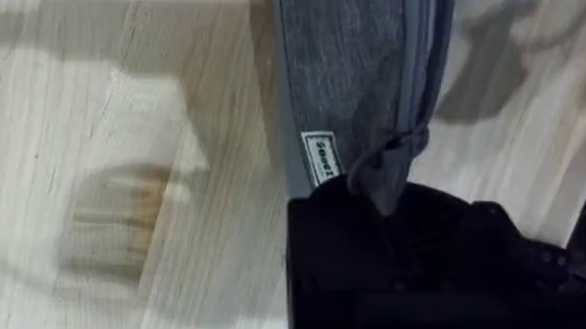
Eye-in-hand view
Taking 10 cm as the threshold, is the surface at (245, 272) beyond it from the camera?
yes
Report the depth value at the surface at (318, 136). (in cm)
20.9 cm or so.
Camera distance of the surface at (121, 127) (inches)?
The camera is 8.4 in from the surface at (121, 127).
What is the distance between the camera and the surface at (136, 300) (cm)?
23.8 cm, roughly.
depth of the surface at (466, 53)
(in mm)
Estimated at 280 mm.
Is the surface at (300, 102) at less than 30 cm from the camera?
yes
